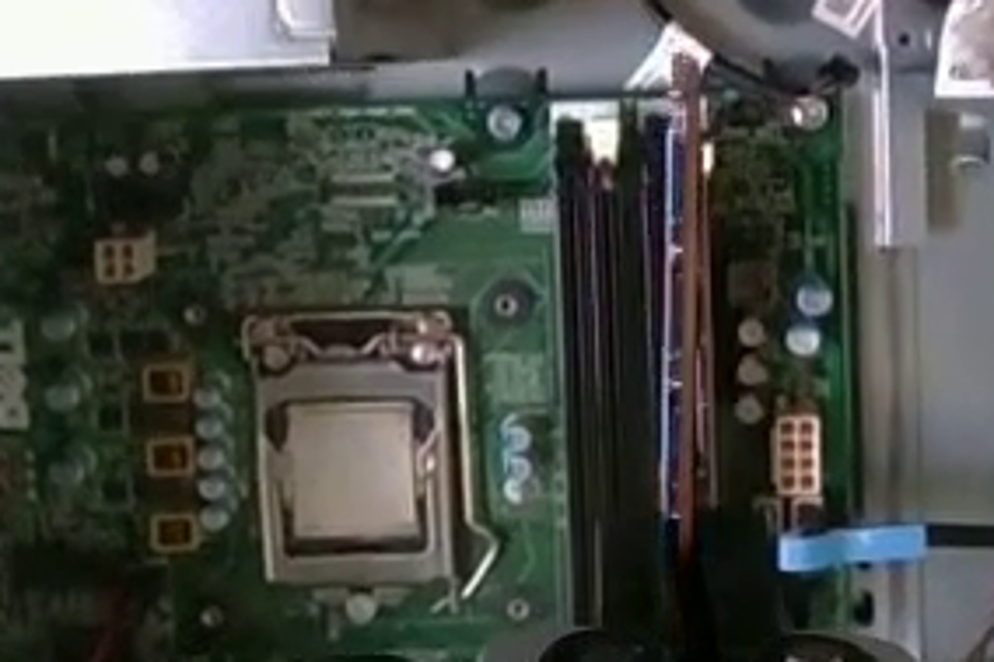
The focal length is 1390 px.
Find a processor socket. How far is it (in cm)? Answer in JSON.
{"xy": [355, 387], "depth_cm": 32.9}
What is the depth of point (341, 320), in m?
0.33
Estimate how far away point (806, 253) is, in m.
0.33
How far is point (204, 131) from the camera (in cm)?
33.1
